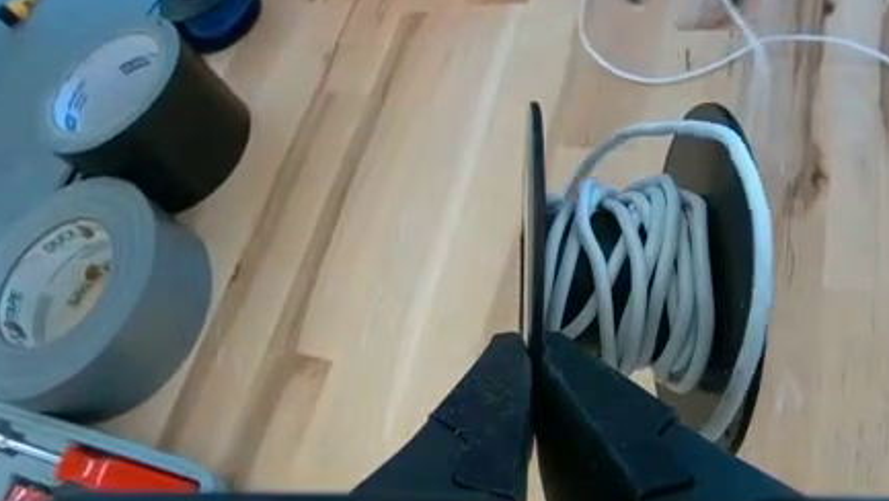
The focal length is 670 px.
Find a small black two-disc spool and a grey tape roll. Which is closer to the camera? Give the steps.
Small black two-disc spool: pixel (723, 187), depth ≈ 12.9 cm
Grey tape roll: pixel (81, 325), depth ≈ 35.0 cm
Depths: 12.9 < 35.0
Closer: small black two-disc spool
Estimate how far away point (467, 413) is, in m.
0.075
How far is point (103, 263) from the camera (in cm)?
41.3
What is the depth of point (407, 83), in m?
0.426
